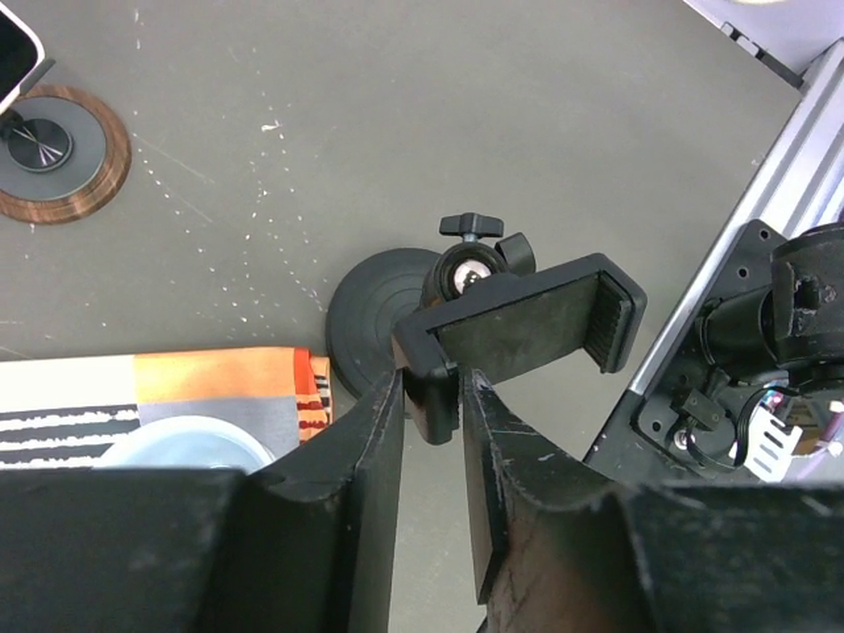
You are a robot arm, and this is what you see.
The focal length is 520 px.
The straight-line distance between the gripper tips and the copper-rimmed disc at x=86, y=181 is 29.5cm.
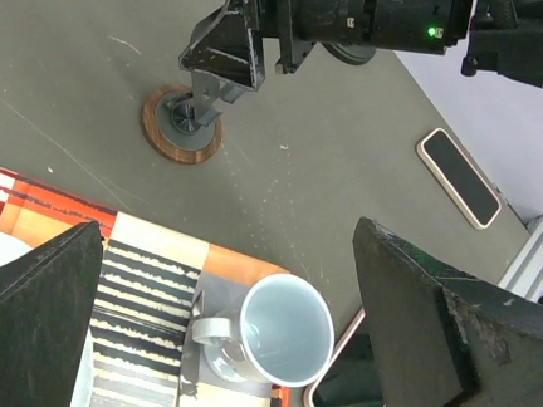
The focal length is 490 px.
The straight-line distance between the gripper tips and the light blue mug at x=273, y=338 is 31.5cm.
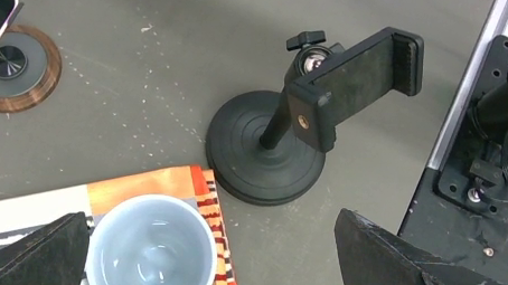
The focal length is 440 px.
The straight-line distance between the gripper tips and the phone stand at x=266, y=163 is 25.3cm.
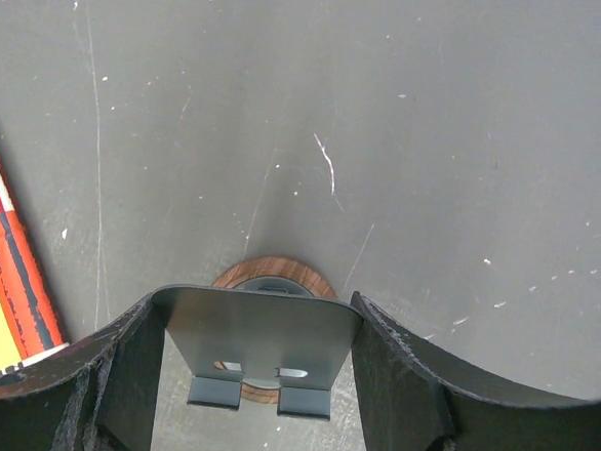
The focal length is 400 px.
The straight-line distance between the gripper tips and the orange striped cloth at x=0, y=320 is 20.3cm.
